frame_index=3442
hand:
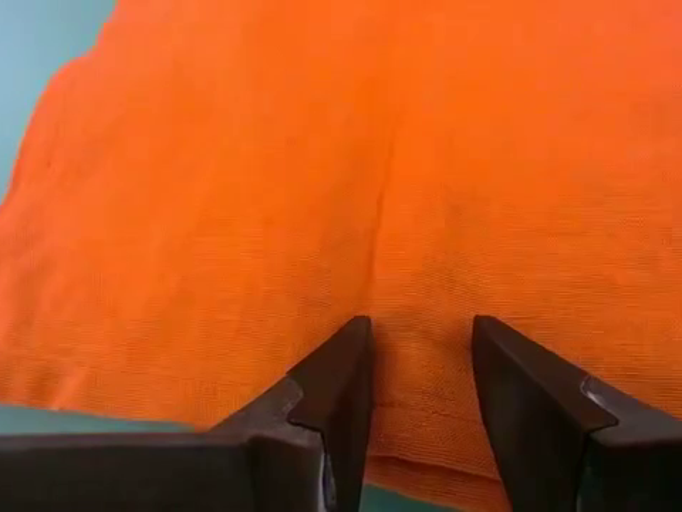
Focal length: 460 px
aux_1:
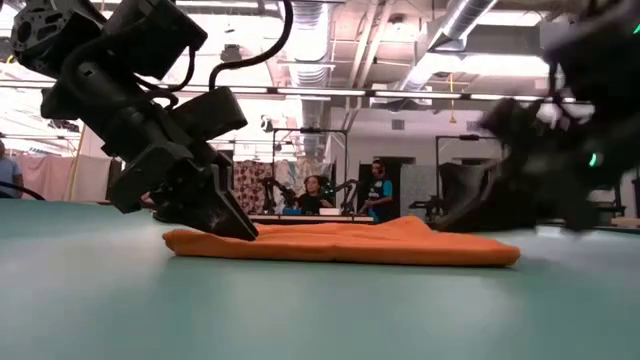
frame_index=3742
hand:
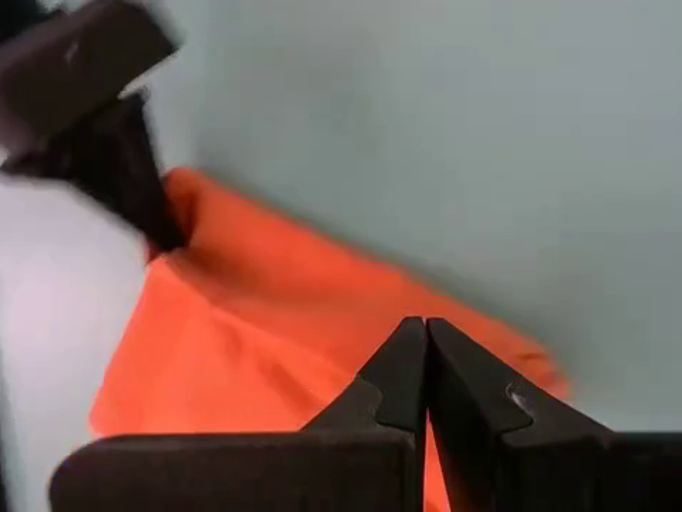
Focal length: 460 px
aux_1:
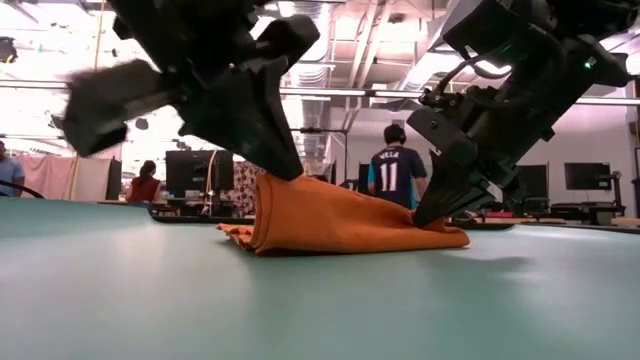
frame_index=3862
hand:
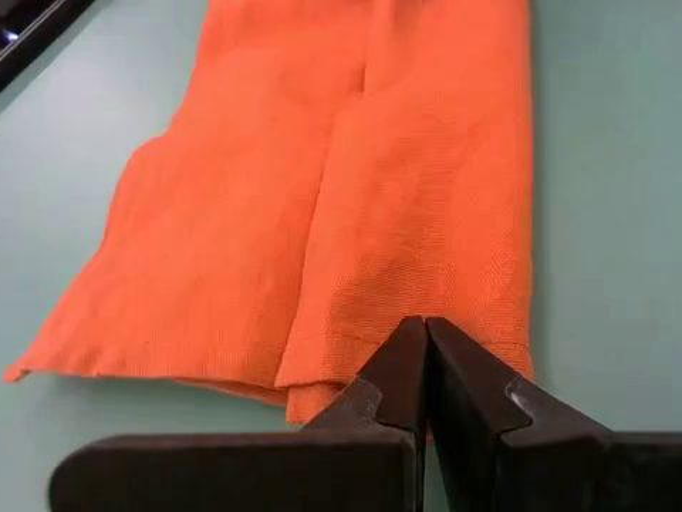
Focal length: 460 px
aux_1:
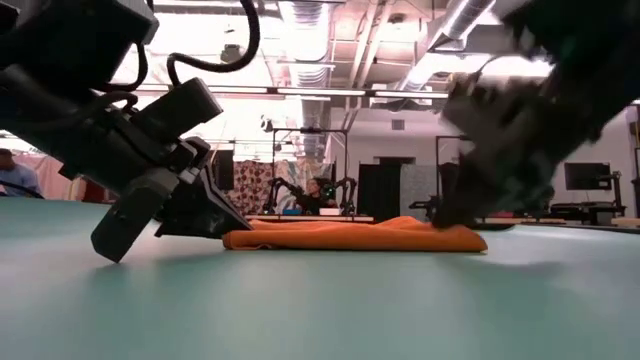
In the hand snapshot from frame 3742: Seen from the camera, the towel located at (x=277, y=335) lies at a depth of 18.6 cm.
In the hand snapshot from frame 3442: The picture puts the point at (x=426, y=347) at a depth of 10.9 cm.
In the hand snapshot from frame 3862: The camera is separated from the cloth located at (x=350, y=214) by 12.6 cm.
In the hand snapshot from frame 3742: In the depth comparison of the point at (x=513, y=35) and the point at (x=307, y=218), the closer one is the point at (x=513, y=35).
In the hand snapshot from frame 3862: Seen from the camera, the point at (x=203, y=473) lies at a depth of 3.7 cm.
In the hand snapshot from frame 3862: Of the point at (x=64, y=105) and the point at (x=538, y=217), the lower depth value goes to the point at (x=538, y=217).
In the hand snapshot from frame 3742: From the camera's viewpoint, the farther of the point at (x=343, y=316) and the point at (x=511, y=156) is the point at (x=343, y=316).
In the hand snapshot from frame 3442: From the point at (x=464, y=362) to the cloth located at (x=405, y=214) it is 4.2 cm.
